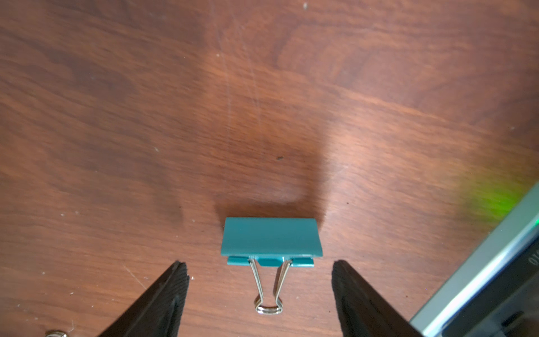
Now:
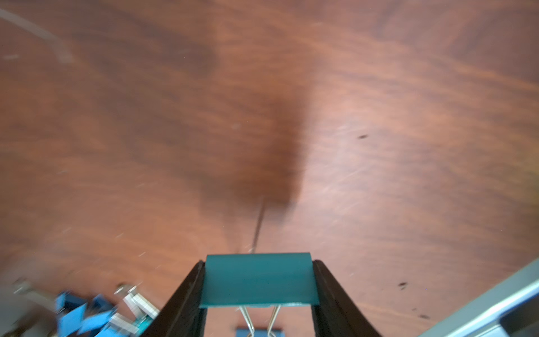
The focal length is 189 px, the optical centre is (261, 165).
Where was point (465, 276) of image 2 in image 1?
[402, 288]
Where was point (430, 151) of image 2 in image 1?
[343, 169]
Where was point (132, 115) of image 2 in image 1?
[47, 141]
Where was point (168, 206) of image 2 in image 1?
[95, 236]
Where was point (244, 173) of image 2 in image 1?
[172, 197]
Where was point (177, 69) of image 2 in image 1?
[90, 95]
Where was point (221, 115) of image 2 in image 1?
[140, 139]
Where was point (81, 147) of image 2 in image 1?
out of view
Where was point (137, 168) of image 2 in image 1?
[58, 196]
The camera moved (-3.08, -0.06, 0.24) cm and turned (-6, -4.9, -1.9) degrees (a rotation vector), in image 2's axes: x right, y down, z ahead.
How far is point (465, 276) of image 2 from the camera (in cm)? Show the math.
Match in image 1: (402, 288)
Lens distortion: small, but non-square pixels can throw off triangulation
Depth by eye ≈ 12.6 cm
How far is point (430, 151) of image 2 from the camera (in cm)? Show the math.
Match in image 1: (343, 169)
Lens distortion: small
With the camera's turn undone = (343, 169) rotated by (6, 4.9, 1.9) degrees = (363, 152)
Parallax in x = 363 - 430 = -67 px
Pixels from centre = 363 - 261 = 102 px
Depth = (focal length * move right - pixels from centre * move ahead) / parallax = (189 * (-3.08) - 102 * 0.24) / (-67) = (-582.12 - 24.48) / (-67) = -606.6 / (-67) = 9.1 cm
